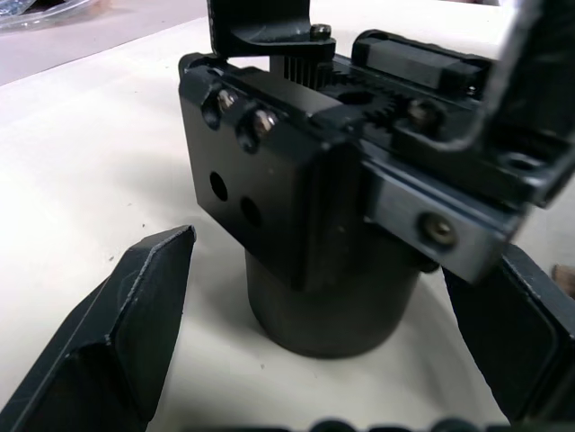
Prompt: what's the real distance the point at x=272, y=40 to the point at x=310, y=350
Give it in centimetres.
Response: 7.6 centimetres

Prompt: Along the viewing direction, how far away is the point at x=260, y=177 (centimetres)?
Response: 6.2 centimetres

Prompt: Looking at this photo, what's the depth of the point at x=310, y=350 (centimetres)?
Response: 9.0 centimetres

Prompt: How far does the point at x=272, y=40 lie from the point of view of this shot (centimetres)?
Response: 8.1 centimetres

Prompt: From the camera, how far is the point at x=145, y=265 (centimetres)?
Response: 7.0 centimetres

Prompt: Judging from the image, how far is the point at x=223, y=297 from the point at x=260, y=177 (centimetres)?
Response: 5.4 centimetres

